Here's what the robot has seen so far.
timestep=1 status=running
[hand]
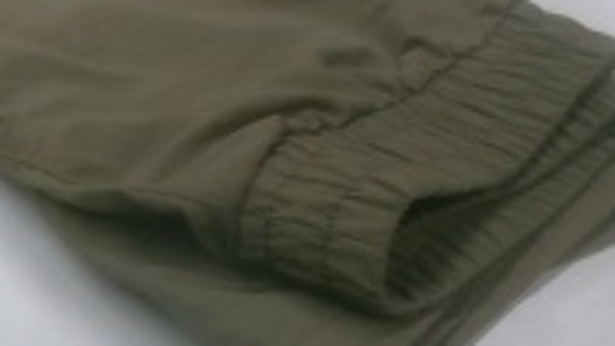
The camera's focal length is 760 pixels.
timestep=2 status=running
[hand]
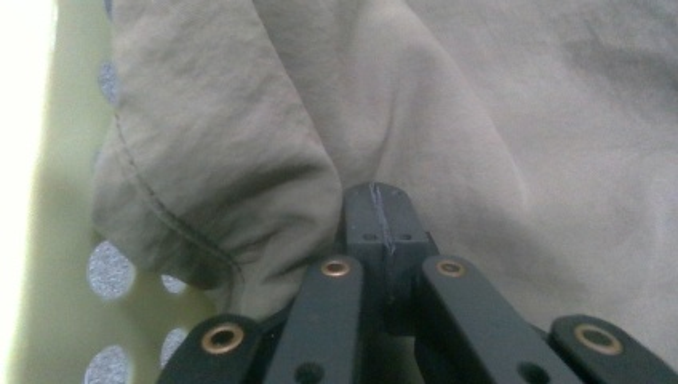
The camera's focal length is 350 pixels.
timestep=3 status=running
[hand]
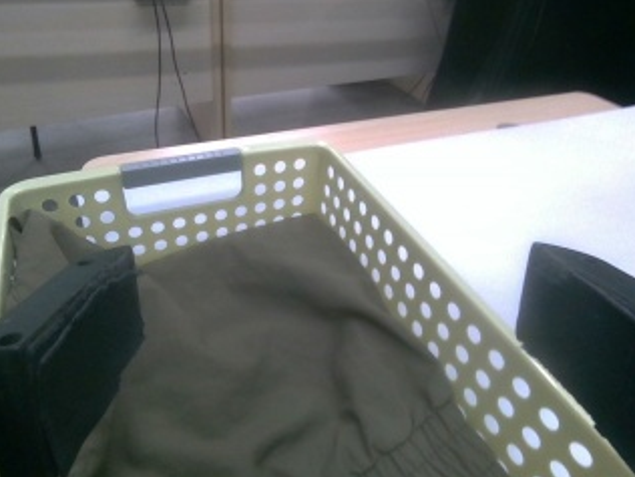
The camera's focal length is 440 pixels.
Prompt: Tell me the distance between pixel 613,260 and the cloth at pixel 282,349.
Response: Roughly 30.6 cm

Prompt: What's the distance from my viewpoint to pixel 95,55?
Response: Roughly 118.9 cm

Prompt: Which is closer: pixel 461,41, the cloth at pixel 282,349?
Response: The cloth at pixel 282,349

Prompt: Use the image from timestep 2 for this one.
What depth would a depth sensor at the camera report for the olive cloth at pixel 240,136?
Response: Roughly 8.8 cm

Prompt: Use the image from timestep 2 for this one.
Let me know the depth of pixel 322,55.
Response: Roughly 12.1 cm

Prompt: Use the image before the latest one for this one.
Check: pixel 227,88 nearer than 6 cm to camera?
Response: No

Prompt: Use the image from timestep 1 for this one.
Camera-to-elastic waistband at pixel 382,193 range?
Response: Roughly 19.1 cm

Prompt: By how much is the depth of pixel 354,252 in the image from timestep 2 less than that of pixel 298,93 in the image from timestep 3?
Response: 201.4 cm

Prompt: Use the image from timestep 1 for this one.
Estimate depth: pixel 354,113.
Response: Roughly 25.1 cm

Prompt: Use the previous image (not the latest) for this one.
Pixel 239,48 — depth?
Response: Roughly 9.3 cm

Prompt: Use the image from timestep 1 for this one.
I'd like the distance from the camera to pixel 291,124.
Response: Roughly 23.0 cm

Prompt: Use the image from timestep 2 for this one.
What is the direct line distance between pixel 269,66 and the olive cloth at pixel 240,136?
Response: Roughly 2.2 cm

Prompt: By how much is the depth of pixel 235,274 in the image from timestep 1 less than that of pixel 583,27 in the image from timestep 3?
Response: 110.6 cm

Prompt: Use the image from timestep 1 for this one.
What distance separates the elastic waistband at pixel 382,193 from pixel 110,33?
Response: Roughly 16.4 cm

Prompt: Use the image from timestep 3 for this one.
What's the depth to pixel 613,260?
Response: Roughly 38.7 cm

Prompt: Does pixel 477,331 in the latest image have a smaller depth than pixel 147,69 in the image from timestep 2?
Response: No

